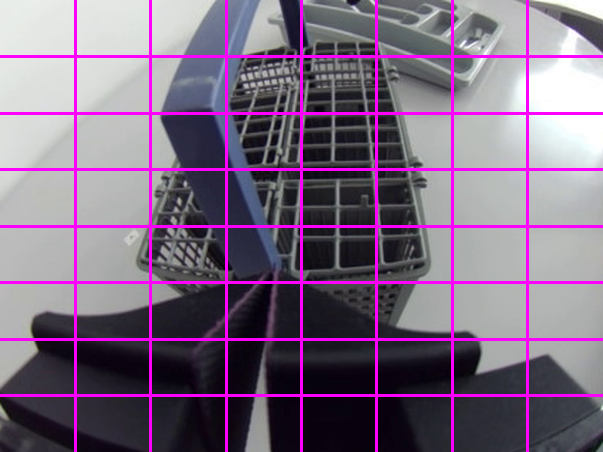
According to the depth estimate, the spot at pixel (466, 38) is 0.45 m from the camera.
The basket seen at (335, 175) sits 0.17 m from the camera.
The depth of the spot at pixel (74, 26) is 0.40 m.
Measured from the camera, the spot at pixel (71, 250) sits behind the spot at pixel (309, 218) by 0.17 m.
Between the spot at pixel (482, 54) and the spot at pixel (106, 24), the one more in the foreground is the spot at pixel (482, 54).
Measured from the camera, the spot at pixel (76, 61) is 0.45 m away.
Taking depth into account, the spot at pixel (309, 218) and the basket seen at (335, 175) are 0.03 m apart.
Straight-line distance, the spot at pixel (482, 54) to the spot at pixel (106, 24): 0.68 m.
